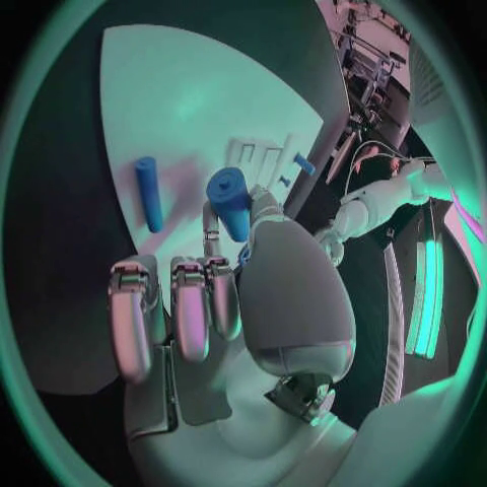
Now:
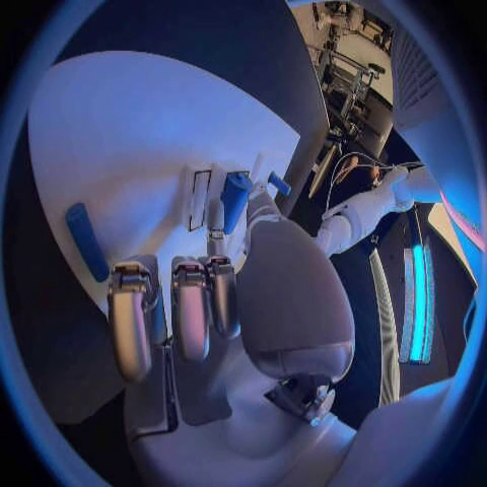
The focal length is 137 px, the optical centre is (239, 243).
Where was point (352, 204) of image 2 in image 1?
[370, 191]
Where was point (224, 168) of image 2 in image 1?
[265, 144]
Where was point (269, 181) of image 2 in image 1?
[295, 160]
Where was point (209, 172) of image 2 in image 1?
[253, 146]
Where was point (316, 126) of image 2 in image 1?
[337, 111]
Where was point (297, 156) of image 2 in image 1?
[319, 139]
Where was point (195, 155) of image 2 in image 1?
[241, 130]
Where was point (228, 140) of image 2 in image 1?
[266, 120]
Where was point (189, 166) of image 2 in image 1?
[237, 139]
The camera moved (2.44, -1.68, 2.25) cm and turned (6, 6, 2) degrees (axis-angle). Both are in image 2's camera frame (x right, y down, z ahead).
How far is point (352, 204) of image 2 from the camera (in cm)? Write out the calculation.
Same point in image 1: (370, 191)
Lens distortion: too large to triangulate
Depth ≈ 32.7 cm
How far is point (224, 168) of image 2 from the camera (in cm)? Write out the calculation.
Same point in image 1: (265, 144)
Lens distortion: too large to triangulate
Depth ≈ 12.5 cm
